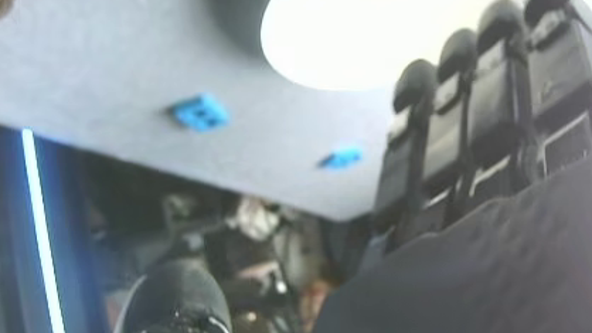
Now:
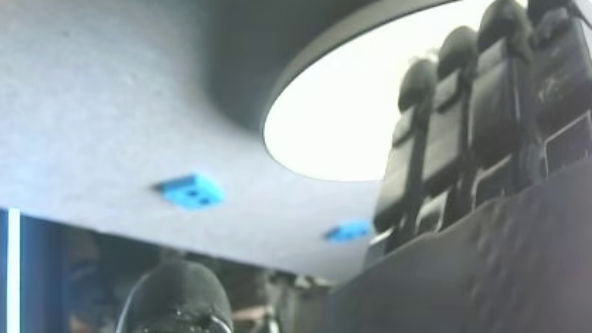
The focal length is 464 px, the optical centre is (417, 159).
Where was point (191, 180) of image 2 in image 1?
[199, 100]
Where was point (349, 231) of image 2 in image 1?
[343, 157]
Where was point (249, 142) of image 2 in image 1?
[247, 61]
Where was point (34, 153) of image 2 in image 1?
[67, 76]
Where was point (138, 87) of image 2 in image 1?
[151, 6]
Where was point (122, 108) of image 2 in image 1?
[139, 28]
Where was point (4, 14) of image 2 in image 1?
out of view
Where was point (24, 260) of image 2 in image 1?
[47, 206]
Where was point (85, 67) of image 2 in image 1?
out of view
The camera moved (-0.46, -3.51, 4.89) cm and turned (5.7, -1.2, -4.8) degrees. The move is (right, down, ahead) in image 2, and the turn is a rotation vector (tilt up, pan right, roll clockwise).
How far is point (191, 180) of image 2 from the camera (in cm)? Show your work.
Same point in image 1: (199, 100)
Lens distortion: small
With the camera's turn undone = (199, 100) rotated by (-5.7, 1.2, 4.8) degrees = (216, 130)
Parallax in y = 130 - 180 = -50 px
Pixels from centre = 130 - 159 = -29 px
Depth = (focal length × move down - pixels from centre × move ahead) / parallax = (464 × (-3.51) - (-29) × 4.89) / (-50) = (-1628.64 - (-141.81)) / (-50) = -1486.83 / (-50) = 29.7 cm
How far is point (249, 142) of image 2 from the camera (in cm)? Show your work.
Same point in image 1: (247, 61)
Lens distortion: small
With the camera's turn undone = (247, 61) rotated by (-5.7, 1.2, 4.8) degrees = (267, 96)
Parallax in y = 96 - 142 = -46 px
Pixels from centre = 96 - 159 = -63 px
Depth = (focal length × move down - pixels from centre × move ahead) / parallax = (464 × (-3.51) - (-63) × 4.89) / (-46) = (-1628.64 - (-308.07)) / (-46) = -1320.57 / (-46) = 28.7 cm
